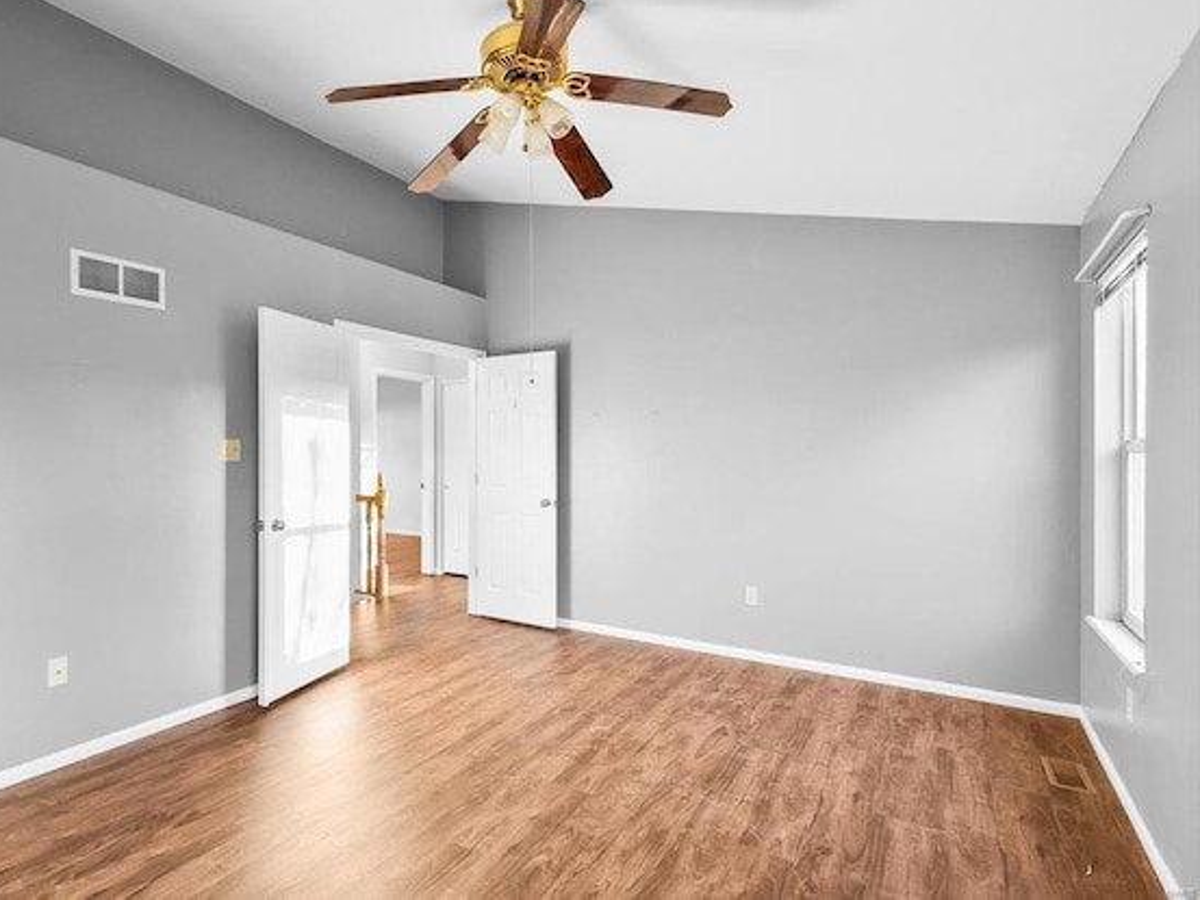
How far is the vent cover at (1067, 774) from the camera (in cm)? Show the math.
Edges: (1041, 757), (1094, 791)
True size ≈ 26.7 cm
Size in pixels = √((1094 − 1041)² + (791 − 757)²) = 63 px
Focal length ≈ 700 px
Depth = focal length × true size ÷ size in pixels = 700 × 26.7 ÷ 63 = 296.7 cm
